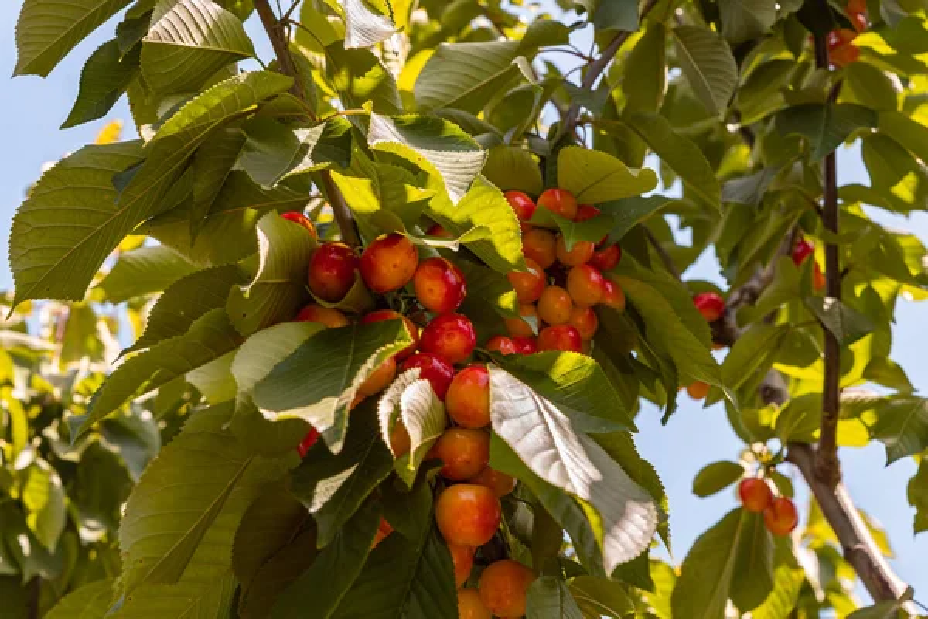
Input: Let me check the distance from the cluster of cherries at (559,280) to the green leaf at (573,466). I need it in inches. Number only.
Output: 9.5
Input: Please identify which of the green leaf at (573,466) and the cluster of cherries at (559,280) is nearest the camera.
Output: green leaf
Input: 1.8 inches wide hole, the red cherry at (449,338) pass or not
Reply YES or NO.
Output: YES.
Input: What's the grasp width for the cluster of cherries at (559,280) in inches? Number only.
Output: 2.1
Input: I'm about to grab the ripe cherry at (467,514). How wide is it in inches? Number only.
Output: 0.9
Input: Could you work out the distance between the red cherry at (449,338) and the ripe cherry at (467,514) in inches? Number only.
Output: 2.8
